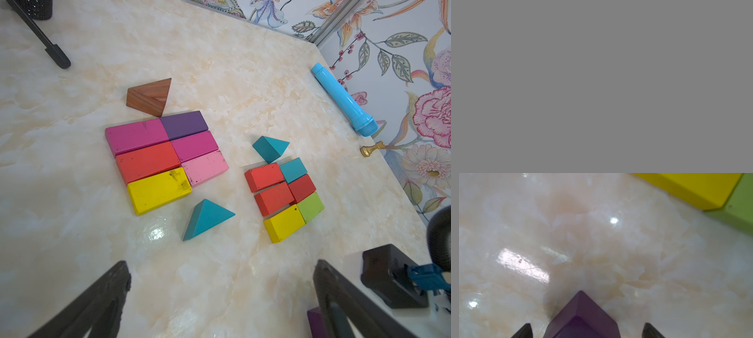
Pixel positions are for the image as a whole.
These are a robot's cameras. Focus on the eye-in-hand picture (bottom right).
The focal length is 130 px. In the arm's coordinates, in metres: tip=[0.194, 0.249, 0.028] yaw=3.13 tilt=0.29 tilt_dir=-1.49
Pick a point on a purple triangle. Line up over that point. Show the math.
Purple triangle: pixel (580, 328)
Going straight down, the gripper lands at: (588, 333)
Gap right in the image ≈ -0.005 m
Gap up in the image ≈ 0.011 m
Image right, in the arm's axes = (cos(yaw), sin(yaw)) = (cos(3.13), sin(3.13)) = (-1.000, 0.012)
Image up, in the arm's axes = (-sin(yaw), cos(yaw)) = (-0.012, -1.000)
Move = gap right × image right + gap up × image up = -0.005 × (-1.000, 0.012) + 0.011 × (-0.012, -1.000) = (0.005, -0.011) m
Target = tip + move = (0.194, 0.249) + (0.005, -0.011) = (0.199, 0.238) m
Length of the move = √(0.005² + (-0.011)²) = 0.012 m
Lined up to begin with (within 0.02 m)? 0.012 < 0.02, so yes
